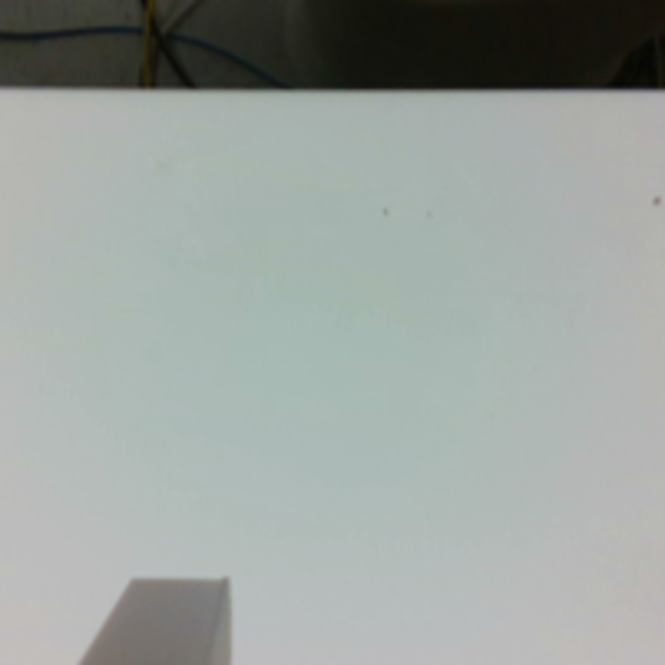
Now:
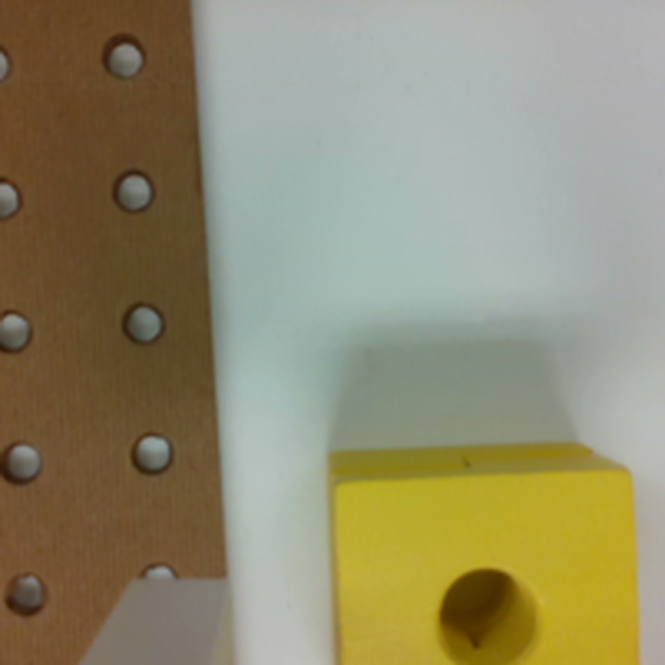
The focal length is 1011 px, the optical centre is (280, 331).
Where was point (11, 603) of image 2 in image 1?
out of view
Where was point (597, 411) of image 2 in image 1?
out of view
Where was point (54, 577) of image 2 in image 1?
out of view
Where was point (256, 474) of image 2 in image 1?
out of view
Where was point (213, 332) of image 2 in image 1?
out of view
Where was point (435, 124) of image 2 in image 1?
out of view
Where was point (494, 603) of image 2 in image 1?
out of view
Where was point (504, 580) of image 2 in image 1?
out of view
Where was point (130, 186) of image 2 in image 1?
out of view
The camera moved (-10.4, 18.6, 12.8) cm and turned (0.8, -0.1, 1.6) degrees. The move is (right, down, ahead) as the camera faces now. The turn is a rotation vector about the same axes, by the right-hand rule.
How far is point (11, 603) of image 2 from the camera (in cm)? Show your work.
In image 1: out of view, so can't triangulate
Depth by eye ≈ 19.6 cm
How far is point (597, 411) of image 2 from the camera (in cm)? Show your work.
In image 1: out of view, so can't triangulate
Depth by eye ≈ 19.8 cm
